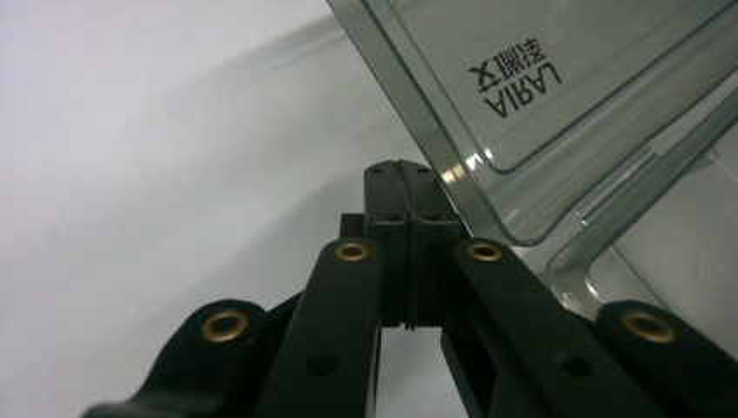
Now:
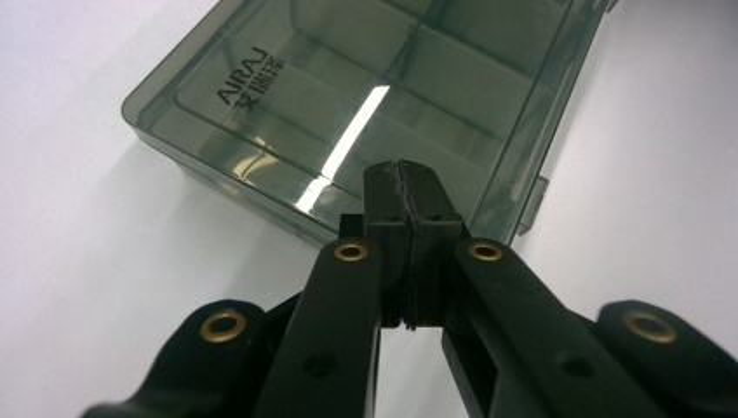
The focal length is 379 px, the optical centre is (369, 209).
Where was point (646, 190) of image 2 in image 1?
out of view
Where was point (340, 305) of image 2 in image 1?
on the gripper
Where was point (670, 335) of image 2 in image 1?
on the gripper
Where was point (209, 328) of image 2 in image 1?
on the gripper
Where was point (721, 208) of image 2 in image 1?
out of view
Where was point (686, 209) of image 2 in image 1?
out of view
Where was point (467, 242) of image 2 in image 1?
on the gripper
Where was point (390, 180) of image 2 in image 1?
on the gripper
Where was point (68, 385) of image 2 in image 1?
out of view
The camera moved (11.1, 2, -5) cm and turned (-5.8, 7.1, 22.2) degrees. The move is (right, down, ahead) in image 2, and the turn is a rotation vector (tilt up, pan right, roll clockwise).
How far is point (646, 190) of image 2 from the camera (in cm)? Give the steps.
Match in image 1: out of view, so can't triangulate
Estimated depth ≈ 19.6 cm
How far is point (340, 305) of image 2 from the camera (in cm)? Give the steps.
Match in image 1: it moves with the camera, so can't triangulate
Estimated depth ≈ 6.3 cm
